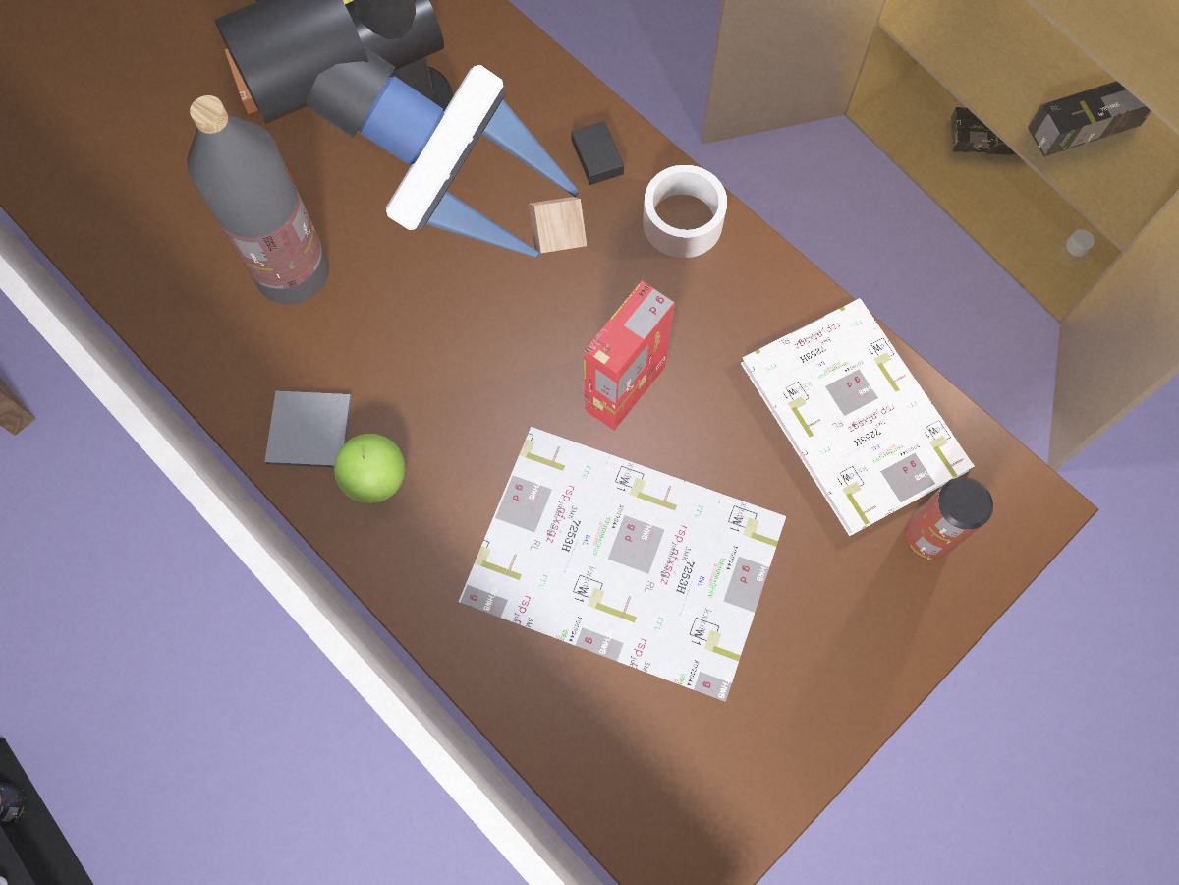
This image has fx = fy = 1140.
Prompt: What's the camera depth reading for the cube seen at (557,224)?
Response: 0.93 m

Prompt: What is the direct line distance between the cube seen at (557,224) and the can seen at (949,518)?
Response: 0.48 m

Prompt: hey which is further back, the can seen at (949,518) or pixel (103,826)
Response: pixel (103,826)

Prompt: Need the closer of pixel (725,79) and pixel (243,207) to the camera.
Response: pixel (243,207)

Prompt: So how far away from us is pixel (854,531) in this picture?
Response: 1.21 m

Prompt: Who is nearer to the camera, pixel (64,794) or pixel (913,474)?
Response: pixel (913,474)

Prompt: distance from camera to pixel (201,311)?
Response: 1.31 m

Prompt: How far are pixel (243,207) and pixel (64,794) from each other?
Response: 1.40 m

